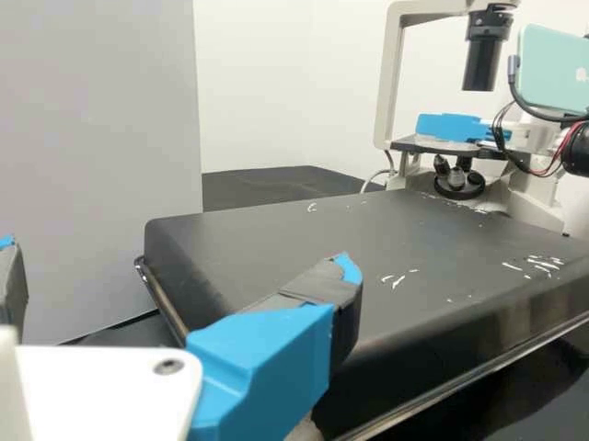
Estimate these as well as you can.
[request] how far the black slab at <386, 266> from the spot at <354, 247>
[reply] 0.043 m
[request] distance camera the spot at <17, 165>
[reply] 0.352 m
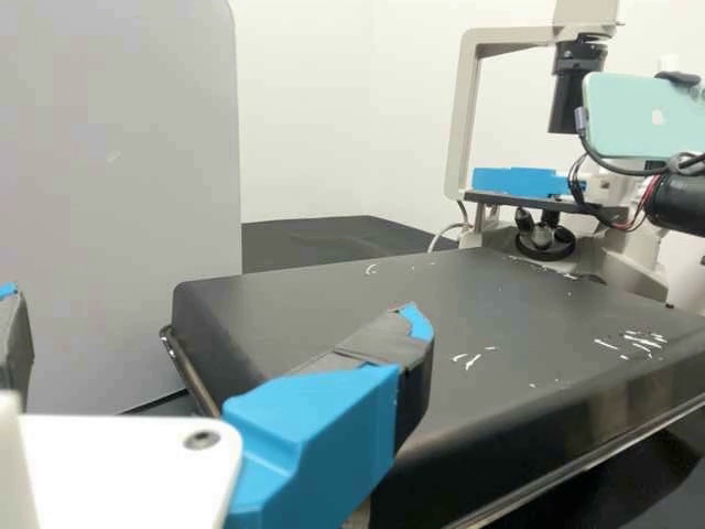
[request] how far the spot at <609, 436> from the white box at <111, 186>
[reply] 0.385 m
[request] distance camera the white box at <111, 186>
[reply] 0.387 m
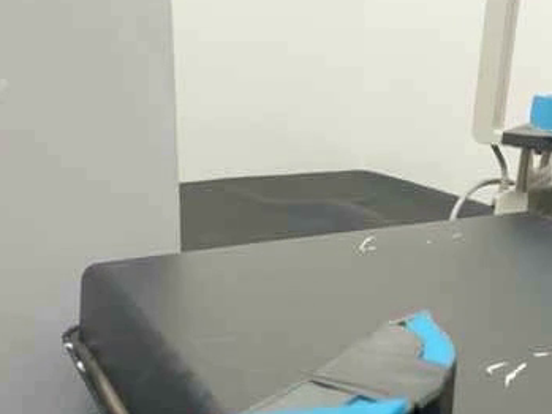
[request] how far the spot at <247, 362> from the glossy black slab at <465, 335>
[reply] 0.103 m
[request] distance camera the glossy black slab at <465, 335>
[reply] 0.317 m
